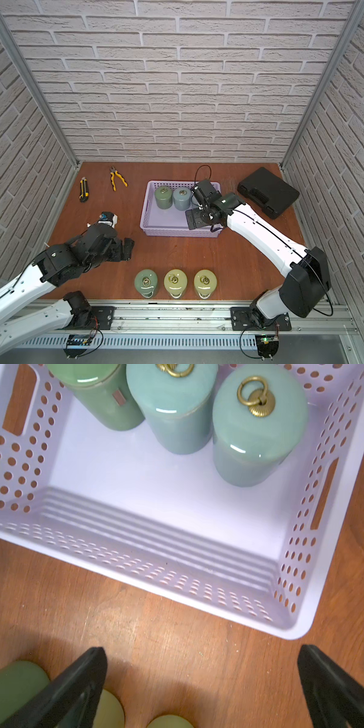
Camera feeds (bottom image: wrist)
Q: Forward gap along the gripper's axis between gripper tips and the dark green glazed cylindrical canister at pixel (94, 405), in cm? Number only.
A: 18.3
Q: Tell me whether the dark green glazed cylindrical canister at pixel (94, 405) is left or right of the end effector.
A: left
